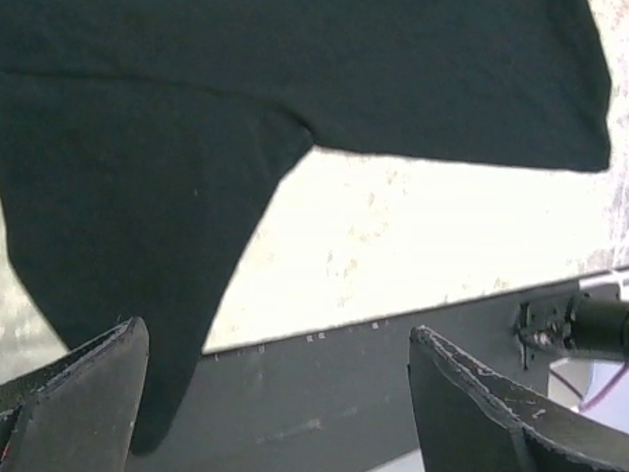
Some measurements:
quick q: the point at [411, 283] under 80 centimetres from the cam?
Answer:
Yes
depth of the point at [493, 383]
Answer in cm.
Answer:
10.0 centimetres
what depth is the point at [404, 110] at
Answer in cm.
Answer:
43.4 centimetres
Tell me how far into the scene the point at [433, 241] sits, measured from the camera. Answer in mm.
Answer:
463 millimetres
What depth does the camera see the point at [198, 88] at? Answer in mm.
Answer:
328 millimetres
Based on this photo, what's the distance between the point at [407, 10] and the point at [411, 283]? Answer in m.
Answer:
0.213 metres
